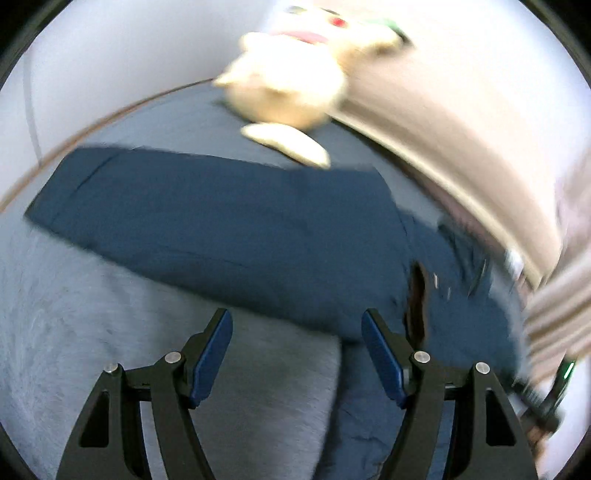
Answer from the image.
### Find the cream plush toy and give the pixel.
(291, 85)

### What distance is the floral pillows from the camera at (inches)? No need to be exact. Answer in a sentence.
This photo doesn't show any floral pillows.

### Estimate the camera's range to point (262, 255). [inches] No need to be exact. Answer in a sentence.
From the lens, point (262, 255) is about 6 inches away.

